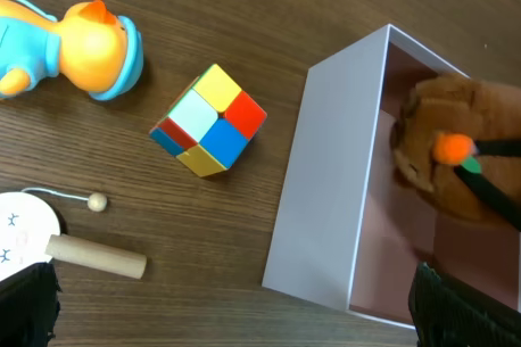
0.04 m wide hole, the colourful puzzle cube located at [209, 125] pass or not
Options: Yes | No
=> No
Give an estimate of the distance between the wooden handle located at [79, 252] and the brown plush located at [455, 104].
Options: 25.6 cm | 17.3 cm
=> 25.6 cm
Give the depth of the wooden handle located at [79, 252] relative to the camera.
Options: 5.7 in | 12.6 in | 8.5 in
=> 8.5 in
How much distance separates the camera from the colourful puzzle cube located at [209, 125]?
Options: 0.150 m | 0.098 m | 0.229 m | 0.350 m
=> 0.229 m
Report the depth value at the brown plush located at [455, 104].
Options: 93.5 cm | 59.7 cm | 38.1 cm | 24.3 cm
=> 24.3 cm
